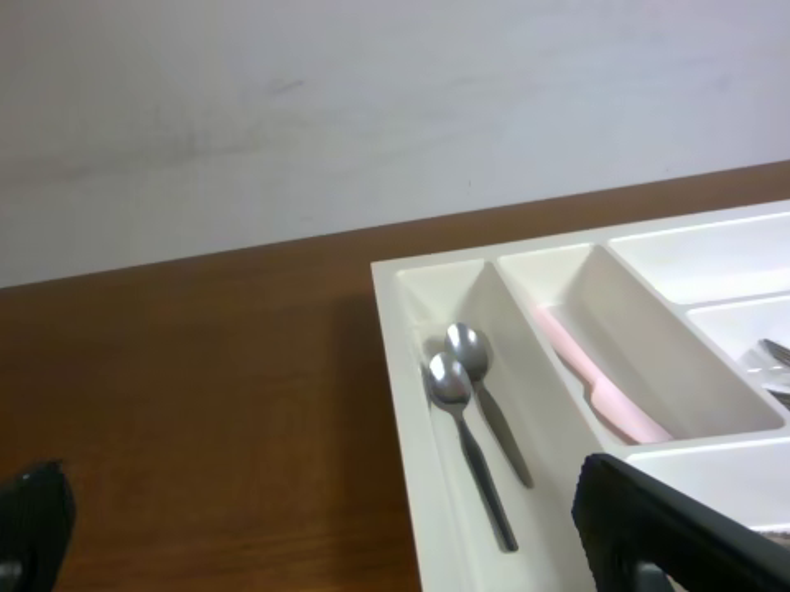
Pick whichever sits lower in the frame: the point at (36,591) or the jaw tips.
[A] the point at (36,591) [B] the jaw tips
[A]
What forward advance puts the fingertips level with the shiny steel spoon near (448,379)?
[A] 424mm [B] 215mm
[B]
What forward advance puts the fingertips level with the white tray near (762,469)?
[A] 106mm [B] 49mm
[A]
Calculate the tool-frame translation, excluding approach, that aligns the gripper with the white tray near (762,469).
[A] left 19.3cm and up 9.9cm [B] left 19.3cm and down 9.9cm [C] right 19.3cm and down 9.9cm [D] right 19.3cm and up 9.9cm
[C]
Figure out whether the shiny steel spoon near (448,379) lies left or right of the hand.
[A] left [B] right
[B]
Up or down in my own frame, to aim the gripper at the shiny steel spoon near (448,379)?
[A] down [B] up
[A]
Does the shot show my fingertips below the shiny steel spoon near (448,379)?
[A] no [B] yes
[B]
